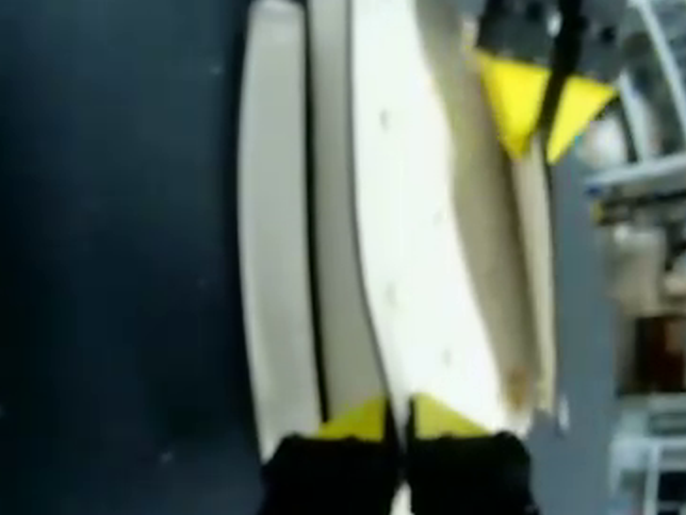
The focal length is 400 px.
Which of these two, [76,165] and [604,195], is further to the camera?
[604,195]

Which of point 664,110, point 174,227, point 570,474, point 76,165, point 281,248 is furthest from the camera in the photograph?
point 664,110

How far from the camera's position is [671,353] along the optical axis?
301.2 cm

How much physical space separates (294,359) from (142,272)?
0.057 meters

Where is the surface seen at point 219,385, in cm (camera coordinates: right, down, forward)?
(-4.0, 4.0, 11.8)

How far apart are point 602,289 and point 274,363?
469 millimetres

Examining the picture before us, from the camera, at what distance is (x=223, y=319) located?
0.123 meters

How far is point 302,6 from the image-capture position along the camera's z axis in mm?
162

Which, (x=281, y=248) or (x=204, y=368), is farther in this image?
(x=281, y=248)

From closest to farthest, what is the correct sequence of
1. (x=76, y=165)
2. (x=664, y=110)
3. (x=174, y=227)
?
(x=76, y=165) → (x=174, y=227) → (x=664, y=110)

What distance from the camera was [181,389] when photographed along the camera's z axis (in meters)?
0.110

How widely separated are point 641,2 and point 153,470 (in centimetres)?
310.5

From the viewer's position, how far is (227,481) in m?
0.112

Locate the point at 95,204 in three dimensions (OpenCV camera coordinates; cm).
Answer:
(-7.2, -1.4, 10.0)

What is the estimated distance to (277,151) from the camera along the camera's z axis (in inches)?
5.48

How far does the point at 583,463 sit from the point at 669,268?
12.695 ft

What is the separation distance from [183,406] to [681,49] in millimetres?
2939

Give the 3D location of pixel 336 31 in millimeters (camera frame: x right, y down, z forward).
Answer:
(-5, -93, 148)

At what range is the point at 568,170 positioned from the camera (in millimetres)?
396

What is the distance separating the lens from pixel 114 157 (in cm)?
10.4

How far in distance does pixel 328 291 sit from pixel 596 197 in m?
2.980

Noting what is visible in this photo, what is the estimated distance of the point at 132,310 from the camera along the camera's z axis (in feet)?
0.341
